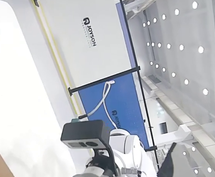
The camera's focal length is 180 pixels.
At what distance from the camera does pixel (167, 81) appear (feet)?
24.7 feet
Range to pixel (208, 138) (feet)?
20.1 feet
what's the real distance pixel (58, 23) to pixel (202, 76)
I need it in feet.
16.7 feet
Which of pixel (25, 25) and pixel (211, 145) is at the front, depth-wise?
pixel (25, 25)
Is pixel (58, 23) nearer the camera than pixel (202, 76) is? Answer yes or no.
yes
